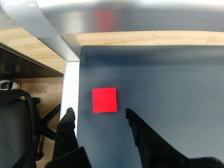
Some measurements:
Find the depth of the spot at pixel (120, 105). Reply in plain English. I'd estimate 20.0 cm.
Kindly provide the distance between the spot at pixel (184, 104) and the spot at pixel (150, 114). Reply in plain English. 5.5 cm or so.
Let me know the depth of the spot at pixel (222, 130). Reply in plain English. About 18.7 cm from the camera.
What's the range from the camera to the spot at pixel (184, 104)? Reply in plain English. About 19.6 cm from the camera.
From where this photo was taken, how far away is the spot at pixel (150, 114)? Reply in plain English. 19.6 cm.
